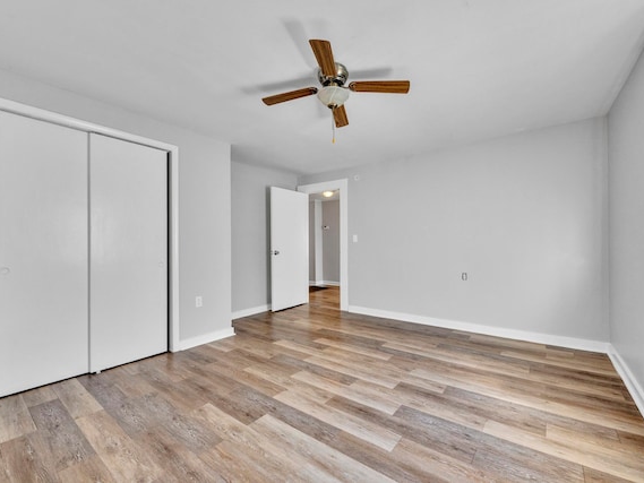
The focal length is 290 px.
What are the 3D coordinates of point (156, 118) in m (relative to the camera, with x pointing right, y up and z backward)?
(-1.61, 1.21, -2.88)

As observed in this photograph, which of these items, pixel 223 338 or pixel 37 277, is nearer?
pixel 37 277

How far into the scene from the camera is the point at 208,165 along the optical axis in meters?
3.35

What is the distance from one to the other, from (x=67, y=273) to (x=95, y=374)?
0.89m

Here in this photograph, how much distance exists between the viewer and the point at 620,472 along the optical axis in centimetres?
134

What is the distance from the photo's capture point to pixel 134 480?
140 centimetres

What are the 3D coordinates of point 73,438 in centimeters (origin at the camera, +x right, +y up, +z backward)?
(-144, -114, -172)

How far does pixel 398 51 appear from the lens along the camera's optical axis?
5.98 ft

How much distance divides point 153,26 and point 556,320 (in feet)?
13.9

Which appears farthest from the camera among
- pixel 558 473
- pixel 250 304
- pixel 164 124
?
pixel 250 304

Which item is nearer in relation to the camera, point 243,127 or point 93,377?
point 93,377

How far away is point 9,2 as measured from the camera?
1519 millimetres

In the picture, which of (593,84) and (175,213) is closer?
(593,84)

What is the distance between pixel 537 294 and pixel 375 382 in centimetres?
218

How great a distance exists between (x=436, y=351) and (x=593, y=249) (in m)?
1.88

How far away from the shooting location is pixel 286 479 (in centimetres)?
137

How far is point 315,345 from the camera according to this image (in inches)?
124

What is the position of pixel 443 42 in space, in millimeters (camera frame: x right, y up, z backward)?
(743, 1216, -1740)

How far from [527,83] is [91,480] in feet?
12.0

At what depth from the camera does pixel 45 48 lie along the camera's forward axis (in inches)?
73.5

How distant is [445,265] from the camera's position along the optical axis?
3.75 meters

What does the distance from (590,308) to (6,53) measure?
5191 millimetres

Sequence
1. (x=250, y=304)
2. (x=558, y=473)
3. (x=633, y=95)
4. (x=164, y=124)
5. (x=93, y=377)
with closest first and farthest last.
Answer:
(x=558, y=473), (x=633, y=95), (x=93, y=377), (x=164, y=124), (x=250, y=304)
